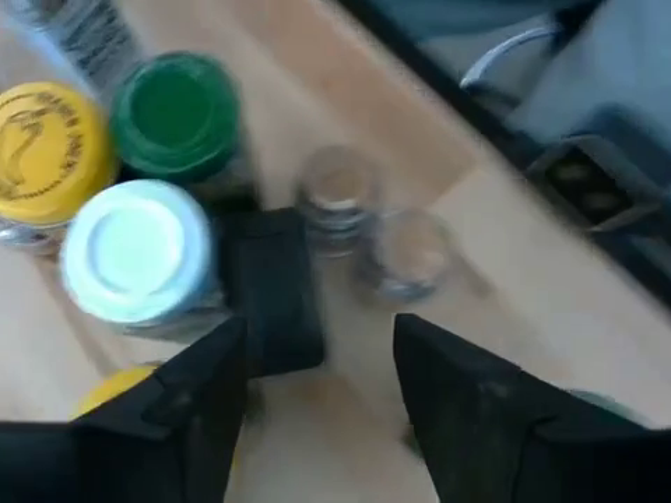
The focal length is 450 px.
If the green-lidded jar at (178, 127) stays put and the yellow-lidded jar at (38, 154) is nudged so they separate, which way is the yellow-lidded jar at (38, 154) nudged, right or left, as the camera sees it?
left
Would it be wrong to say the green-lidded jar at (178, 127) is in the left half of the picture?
no
